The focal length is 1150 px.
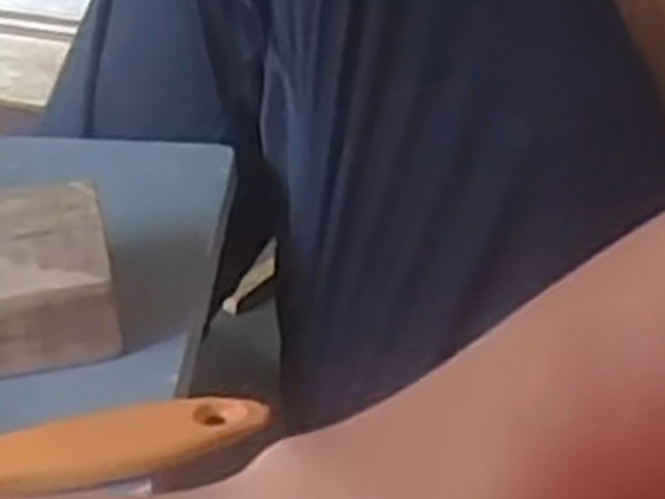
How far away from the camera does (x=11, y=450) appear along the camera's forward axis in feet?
1.07

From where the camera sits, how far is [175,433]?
13.13 inches

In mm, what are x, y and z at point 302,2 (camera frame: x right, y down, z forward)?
(-12, -100, 454)

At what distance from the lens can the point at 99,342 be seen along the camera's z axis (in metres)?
0.36

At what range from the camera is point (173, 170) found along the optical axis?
1.507 feet

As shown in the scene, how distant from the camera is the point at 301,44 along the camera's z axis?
1.481 feet

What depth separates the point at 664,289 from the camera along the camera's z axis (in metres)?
0.32

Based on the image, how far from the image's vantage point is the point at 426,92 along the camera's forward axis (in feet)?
1.44

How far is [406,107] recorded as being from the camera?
1.423ft

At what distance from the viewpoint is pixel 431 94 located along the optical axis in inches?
17.26

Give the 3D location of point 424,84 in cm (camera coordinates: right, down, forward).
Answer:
(3.5, -6.4, 44.0)
